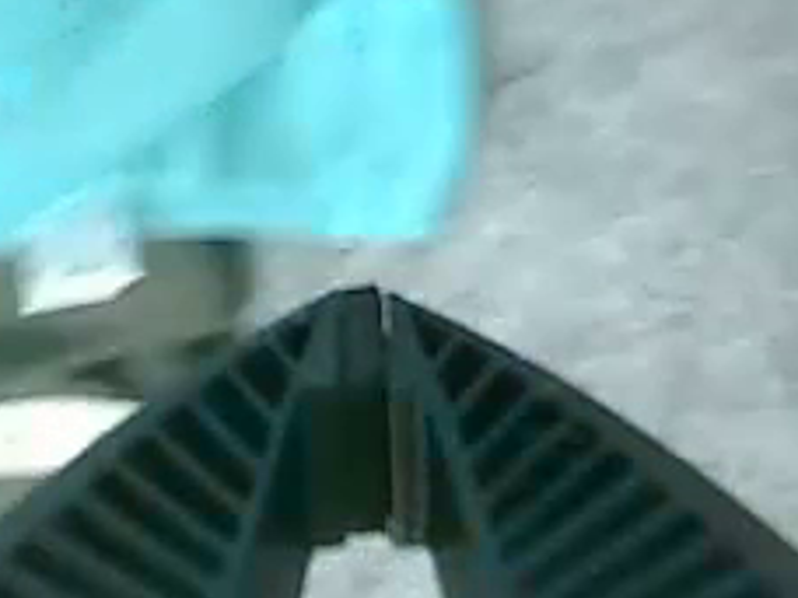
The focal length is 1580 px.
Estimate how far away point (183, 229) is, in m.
0.236
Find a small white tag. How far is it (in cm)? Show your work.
Pixel: (85, 260)
Opposite edges: (17, 274), (138, 254)
Span in the image = sqrt((138 - 17)^2 + (274 - 254)^2) = 123 px
Physical span: about 1.7 cm
Depth = focal length * physical span / span in the image = 1580 * 1.7 / 123 = 21.8 cm
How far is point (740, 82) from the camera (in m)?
0.249
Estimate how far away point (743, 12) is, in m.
0.248
